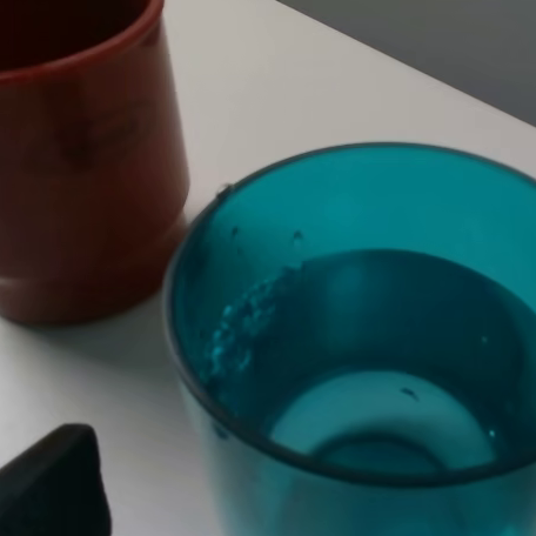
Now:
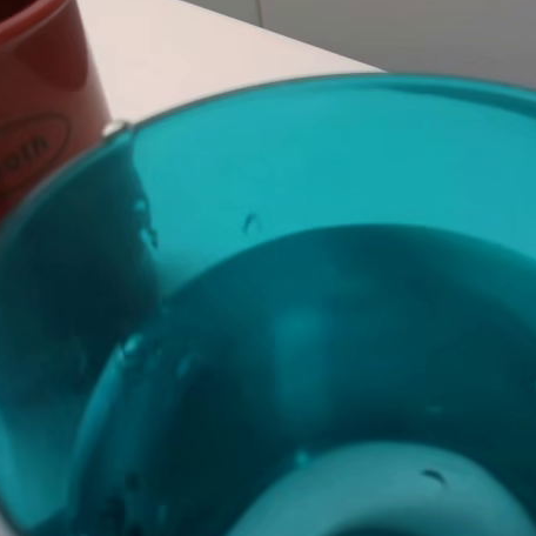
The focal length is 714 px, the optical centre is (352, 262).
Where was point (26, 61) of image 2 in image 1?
[131, 65]
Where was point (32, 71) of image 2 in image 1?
[134, 71]
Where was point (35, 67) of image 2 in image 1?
[136, 68]
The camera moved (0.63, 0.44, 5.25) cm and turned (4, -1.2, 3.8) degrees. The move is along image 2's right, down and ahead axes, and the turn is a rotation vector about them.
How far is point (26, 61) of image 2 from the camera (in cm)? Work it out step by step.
Same point in image 1: (131, 65)
Lens distortion: small
With the camera's turn undone = (131, 65) rotated by (-4, 1.2, -3.8) degrees = (140, 133)
Parallax in x = 140 - 26 = 114 px
Pixels from centre = 140 - 352 = -212 px
Depth = (focal length * move right - pixels from centre * move ahead) / parallax = (714 * 0.63 - (-212) * 5.25) / 114 = (449.82 - (-1113)) / 114 = 1562.82 / 114 = 13.7 cm
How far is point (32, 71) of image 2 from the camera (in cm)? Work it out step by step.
Same point in image 1: (134, 71)
Lens distortion: small
With the camera's turn undone = (134, 71) rotated by (-4, 1.2, -3.8) degrees = (143, 138)
Parallax in x = 143 - 32 = 111 px
Pixels from centre = 143 - 352 = -209 px
Depth = (focal length * move right - pixels from centre * move ahead) / parallax = (714 * 0.63 - (-209) * 5.25) / 111 = (449.82 - (-1097.25)) / 111 = 1547.07 / 111 = 13.9 cm
